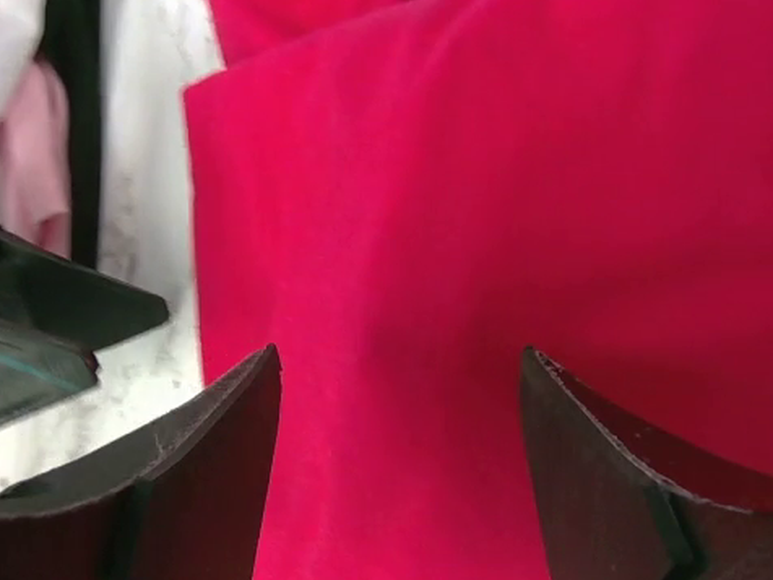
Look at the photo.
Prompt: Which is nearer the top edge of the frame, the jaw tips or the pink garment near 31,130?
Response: The pink garment near 31,130.

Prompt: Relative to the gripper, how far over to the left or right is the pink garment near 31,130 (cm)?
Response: Left by 18.0 centimeters.

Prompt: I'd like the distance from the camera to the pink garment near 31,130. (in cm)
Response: Approx. 30.8 centimeters.

